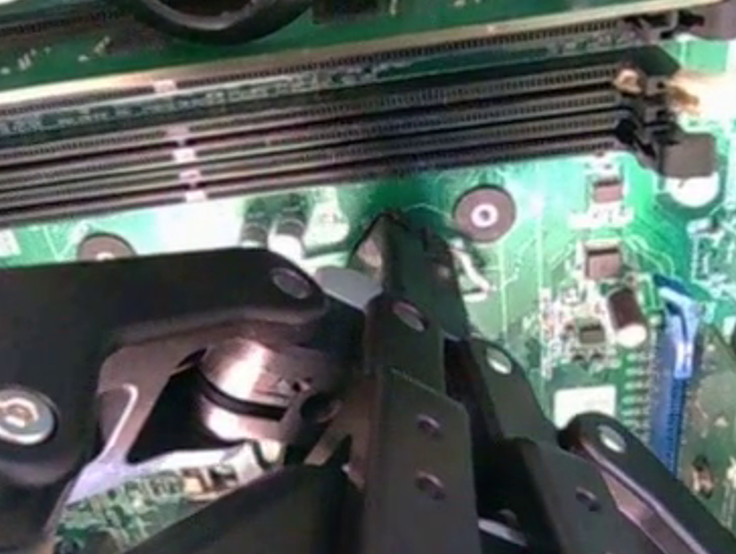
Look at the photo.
the depth at the surface at x=238, y=224, in m?
0.155 metres
the depth at the surface at x=307, y=333, in m?
0.107 metres
the depth at the surface at x=576, y=159, in m?
0.148 metres
the depth at the surface at x=282, y=544, in m?
0.076 metres
the depth at the surface at x=398, y=343, in m?
0.110 metres
the depth at the surface at x=445, y=197, in m?
0.152 metres
How far is the surface at x=714, y=208 from where the picture was taken, in m?
0.153 metres
What's the as-the-crow-flies distance from the surface at x=307, y=333 to the surface at x=238, y=224, in m?
0.054 metres
